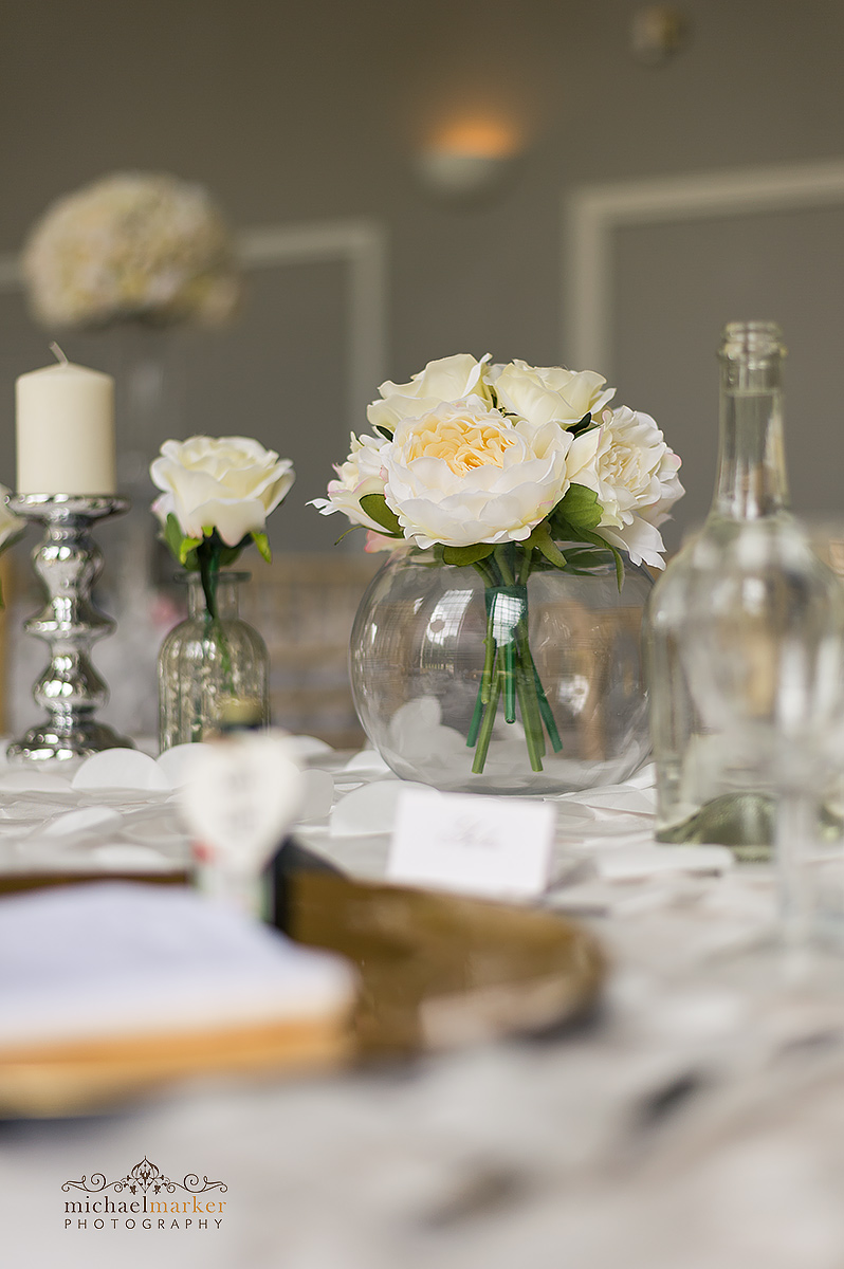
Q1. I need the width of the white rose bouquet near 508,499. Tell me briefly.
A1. About 0.22 m.

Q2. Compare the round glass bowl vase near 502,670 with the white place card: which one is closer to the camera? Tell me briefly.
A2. It looks like the white place card is nearer.

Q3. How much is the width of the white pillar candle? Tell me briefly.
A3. About 0.07 m across.

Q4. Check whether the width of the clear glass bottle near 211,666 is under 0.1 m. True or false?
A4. true

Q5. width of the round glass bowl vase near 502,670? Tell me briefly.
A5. About 0.19 m across.

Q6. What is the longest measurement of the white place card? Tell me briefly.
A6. Roughly 0.08 m.

